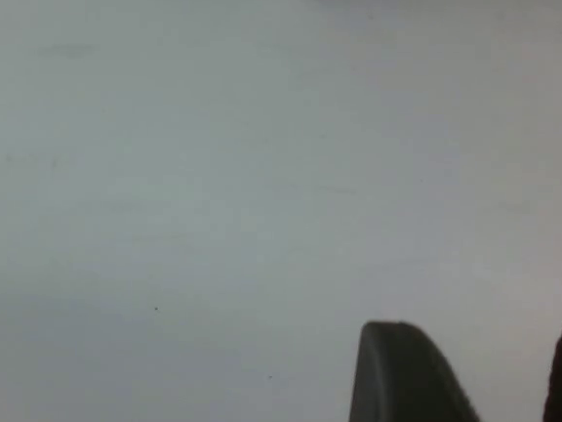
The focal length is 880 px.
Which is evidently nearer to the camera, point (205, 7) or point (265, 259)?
point (265, 259)

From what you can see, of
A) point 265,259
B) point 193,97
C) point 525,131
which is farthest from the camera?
point 525,131

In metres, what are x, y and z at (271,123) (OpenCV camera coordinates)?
(-0.003, -0.033, 0.336)

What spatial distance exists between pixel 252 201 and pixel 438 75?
0.412 feet

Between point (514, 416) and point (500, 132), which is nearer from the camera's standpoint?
point (514, 416)

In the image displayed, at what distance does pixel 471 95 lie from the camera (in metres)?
0.384

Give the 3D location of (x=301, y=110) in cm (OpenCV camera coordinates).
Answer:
(0.8, -3.9, 34.7)

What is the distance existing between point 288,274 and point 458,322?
0.182 feet

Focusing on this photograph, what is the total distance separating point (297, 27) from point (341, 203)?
0.104 meters

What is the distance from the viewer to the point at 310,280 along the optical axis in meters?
0.289

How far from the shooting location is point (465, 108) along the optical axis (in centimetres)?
37.7

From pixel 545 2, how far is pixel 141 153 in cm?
24.8

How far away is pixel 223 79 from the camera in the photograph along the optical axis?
34.7 cm

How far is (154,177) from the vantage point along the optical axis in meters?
0.300

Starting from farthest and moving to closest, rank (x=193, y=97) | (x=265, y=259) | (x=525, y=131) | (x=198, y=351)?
1. (x=525, y=131)
2. (x=193, y=97)
3. (x=265, y=259)
4. (x=198, y=351)

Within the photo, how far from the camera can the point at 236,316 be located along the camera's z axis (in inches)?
10.64

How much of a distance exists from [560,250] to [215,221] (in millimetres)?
125

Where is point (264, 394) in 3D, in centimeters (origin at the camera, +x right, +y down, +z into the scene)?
(-0.5, 5.2, 25.4)

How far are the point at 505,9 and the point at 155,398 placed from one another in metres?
0.286

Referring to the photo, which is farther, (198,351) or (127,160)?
(127,160)

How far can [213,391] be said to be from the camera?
250 mm

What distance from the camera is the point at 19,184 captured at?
281 mm

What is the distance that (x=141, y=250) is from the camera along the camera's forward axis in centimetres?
27.6
